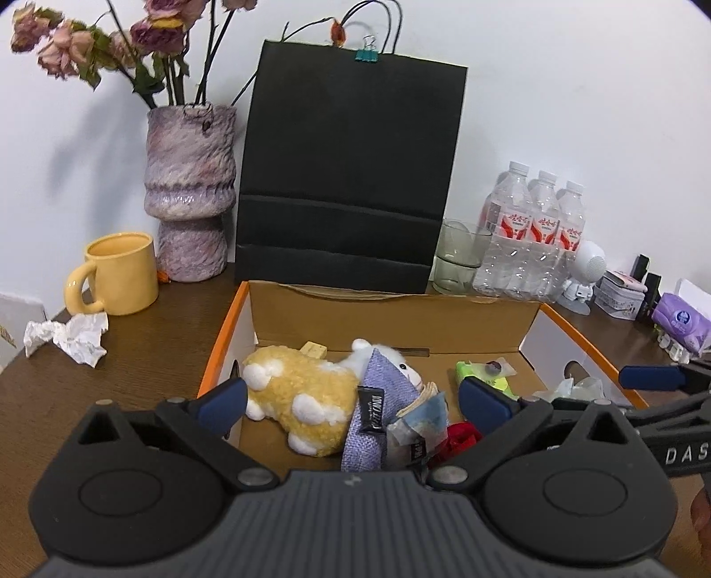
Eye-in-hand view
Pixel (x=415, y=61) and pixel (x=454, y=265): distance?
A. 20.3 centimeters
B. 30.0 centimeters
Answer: B
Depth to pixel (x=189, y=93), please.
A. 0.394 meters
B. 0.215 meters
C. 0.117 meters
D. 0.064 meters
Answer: A
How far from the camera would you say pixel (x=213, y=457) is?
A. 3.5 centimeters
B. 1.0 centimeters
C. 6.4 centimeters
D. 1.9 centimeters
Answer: C
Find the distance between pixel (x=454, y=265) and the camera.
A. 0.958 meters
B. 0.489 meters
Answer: B
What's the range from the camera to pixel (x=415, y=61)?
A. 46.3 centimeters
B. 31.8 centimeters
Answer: B
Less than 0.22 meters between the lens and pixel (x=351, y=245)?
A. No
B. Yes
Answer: A
